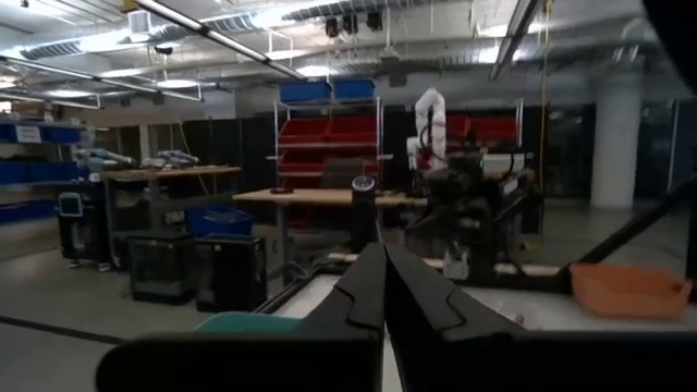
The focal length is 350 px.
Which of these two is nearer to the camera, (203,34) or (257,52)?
(203,34)

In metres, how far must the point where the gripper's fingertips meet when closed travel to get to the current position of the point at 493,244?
0.689

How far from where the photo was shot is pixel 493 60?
445.4 cm

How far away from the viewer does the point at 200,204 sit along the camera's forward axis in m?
3.781

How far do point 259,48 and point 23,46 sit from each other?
107.72 inches

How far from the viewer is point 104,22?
394.9 cm

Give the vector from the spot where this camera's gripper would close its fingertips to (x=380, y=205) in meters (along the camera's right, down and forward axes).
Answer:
(0.236, 0.032, 2.807)

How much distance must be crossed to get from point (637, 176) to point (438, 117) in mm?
3473

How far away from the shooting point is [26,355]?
2.011 metres

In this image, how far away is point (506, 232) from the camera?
2.535 feet

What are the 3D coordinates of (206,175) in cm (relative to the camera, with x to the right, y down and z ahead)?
(-163.2, -26.3, 397.8)

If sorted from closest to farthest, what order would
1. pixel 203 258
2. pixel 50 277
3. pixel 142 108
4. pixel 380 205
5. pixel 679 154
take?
pixel 203 258 < pixel 380 205 < pixel 50 277 < pixel 679 154 < pixel 142 108

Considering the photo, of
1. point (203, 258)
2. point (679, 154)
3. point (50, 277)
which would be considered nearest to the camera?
point (203, 258)

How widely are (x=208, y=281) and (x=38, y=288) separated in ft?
5.659

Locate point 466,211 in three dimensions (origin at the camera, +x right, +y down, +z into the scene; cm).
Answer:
(19.8, 2.2, 60.4)

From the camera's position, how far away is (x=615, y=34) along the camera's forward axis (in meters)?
3.966

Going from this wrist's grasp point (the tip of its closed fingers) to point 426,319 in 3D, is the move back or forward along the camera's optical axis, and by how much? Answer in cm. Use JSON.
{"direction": "back", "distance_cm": 4.4}

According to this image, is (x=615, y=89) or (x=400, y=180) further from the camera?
(x=615, y=89)

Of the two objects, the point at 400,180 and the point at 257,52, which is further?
the point at 257,52

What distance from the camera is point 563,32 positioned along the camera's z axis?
402.7cm

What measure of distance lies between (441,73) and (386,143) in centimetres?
158.9

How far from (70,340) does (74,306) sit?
0.622 metres

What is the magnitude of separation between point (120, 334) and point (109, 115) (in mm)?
3953

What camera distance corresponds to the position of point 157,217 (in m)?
3.357

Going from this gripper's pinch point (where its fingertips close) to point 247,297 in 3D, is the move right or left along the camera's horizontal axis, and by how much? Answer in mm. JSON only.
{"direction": "left", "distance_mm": 746}

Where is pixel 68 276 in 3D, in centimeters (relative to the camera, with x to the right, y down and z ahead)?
(-271.8, 74.0, 335.4)

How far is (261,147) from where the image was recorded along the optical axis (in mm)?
4235
